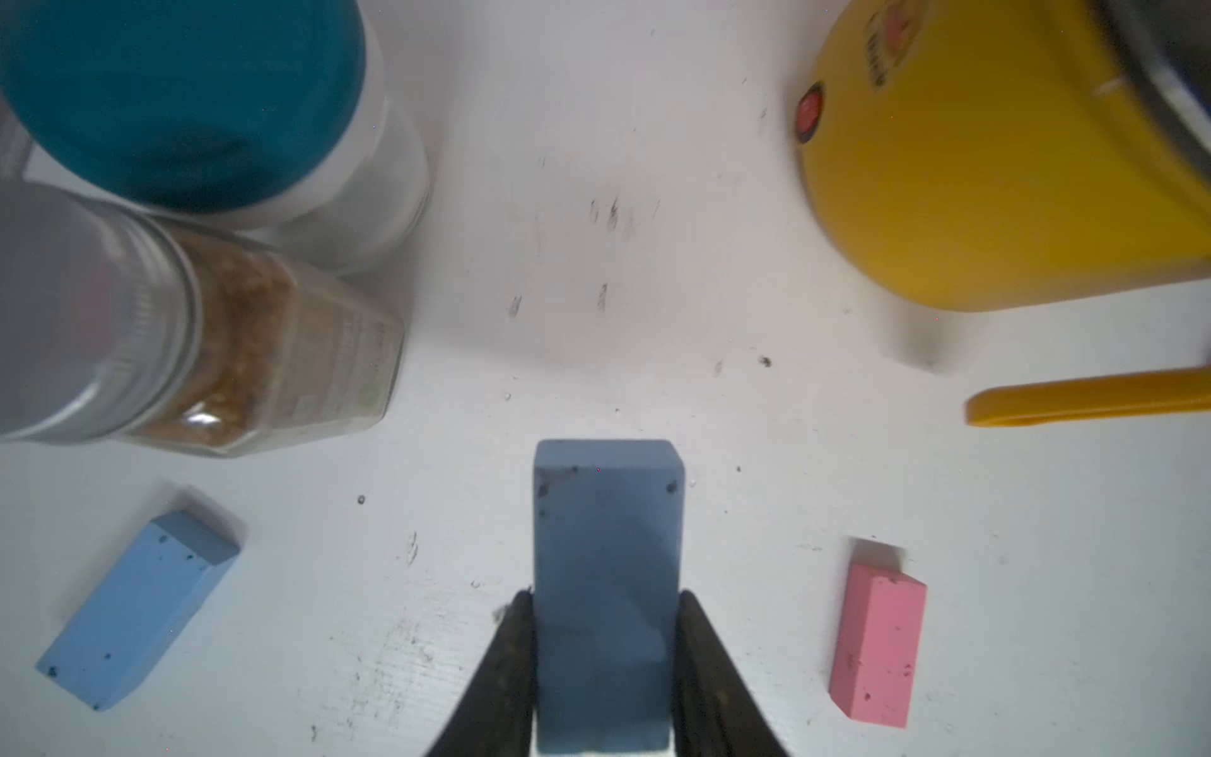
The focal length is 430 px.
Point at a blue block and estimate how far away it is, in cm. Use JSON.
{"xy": [607, 487], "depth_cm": 7.9}
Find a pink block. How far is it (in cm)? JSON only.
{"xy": [885, 597], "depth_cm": 19.1}
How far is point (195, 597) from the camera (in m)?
0.162
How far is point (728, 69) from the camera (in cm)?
20.9
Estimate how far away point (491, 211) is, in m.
0.192
